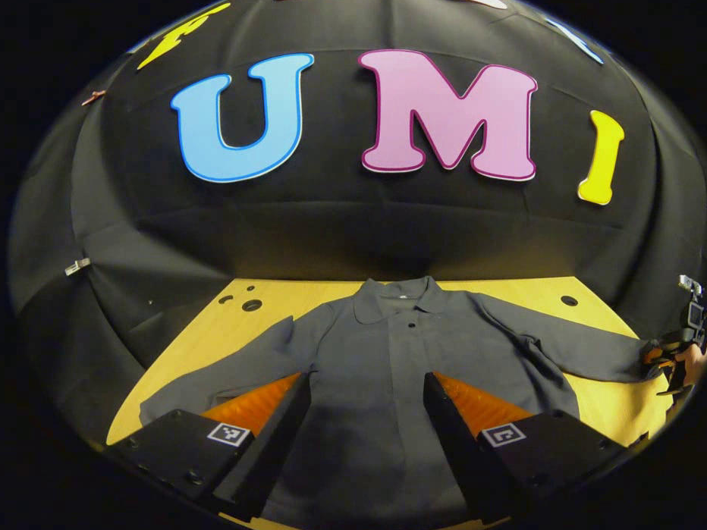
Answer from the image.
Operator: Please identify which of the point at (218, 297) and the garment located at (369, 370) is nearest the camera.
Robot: That's the garment located at (369, 370).
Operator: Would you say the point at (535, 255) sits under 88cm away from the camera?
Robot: Yes.
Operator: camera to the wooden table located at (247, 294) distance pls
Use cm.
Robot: I'd estimate 63.9cm.
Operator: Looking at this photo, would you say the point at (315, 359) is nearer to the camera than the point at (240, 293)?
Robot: Yes.
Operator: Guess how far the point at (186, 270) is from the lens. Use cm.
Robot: I'd say 63.4cm.
